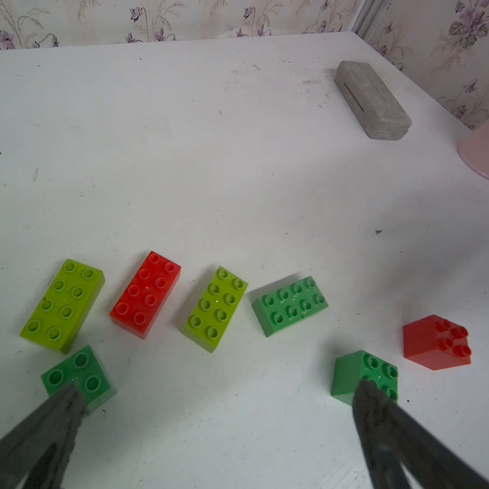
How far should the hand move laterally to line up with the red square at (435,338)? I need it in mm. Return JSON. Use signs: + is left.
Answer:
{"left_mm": -194}
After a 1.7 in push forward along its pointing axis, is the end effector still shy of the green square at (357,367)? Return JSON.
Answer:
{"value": true}
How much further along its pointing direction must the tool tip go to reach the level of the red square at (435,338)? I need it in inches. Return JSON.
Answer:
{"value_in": 4.7}
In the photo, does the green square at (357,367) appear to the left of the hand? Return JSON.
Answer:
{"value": false}
